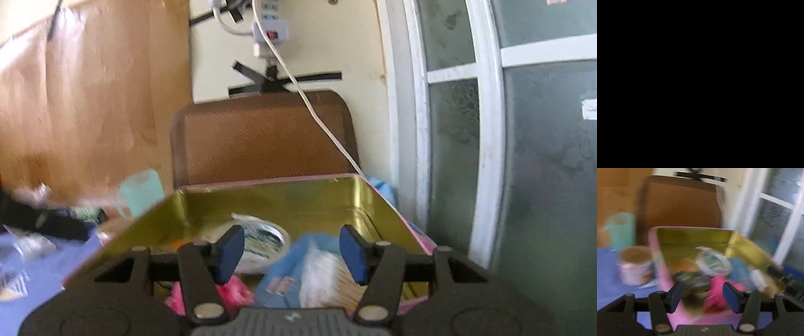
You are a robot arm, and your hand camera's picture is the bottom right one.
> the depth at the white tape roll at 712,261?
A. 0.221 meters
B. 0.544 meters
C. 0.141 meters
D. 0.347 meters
D.
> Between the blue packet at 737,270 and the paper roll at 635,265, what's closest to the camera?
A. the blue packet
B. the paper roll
B.
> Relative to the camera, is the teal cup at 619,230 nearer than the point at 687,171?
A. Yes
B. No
A.
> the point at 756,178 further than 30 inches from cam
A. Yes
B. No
B.
